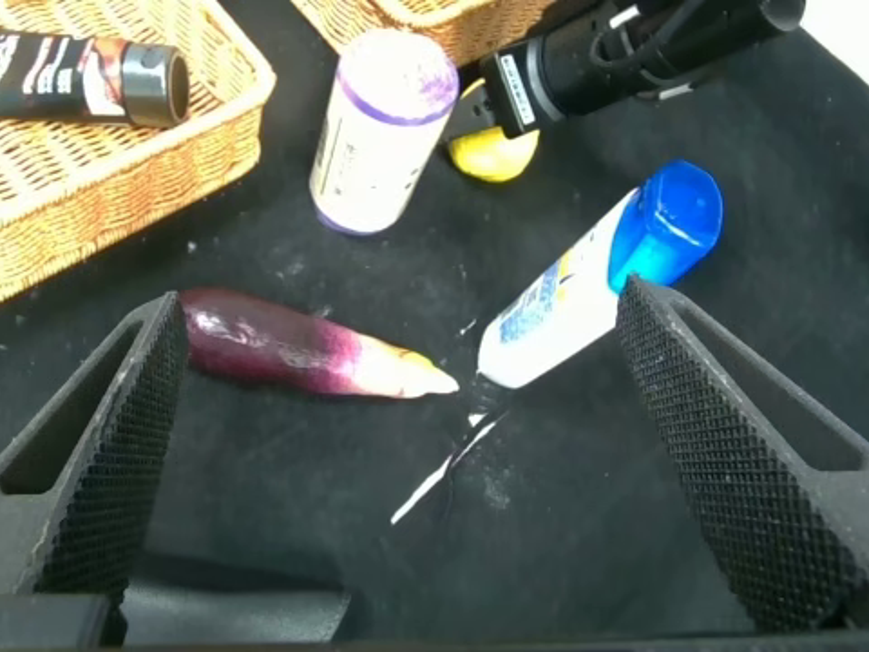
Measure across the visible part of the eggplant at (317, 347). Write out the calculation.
Actual size ≈ 3.9 cm
Edges: (307, 389), (324, 319)
Apparent size = √((324 - 307)² + (389 - 319)²) = 72 px
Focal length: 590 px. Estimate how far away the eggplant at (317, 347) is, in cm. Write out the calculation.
Distance = focal length × actual size / apparent size = 590 × 3.9 / 72 = 32.0 cm
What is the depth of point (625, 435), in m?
0.376
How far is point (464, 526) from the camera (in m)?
0.326
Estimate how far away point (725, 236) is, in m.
0.474
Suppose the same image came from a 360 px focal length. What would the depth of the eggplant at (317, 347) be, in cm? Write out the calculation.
Distance = focal length × actual size / apparent size = 360 × 3.9 / 72 = 19.5 cm
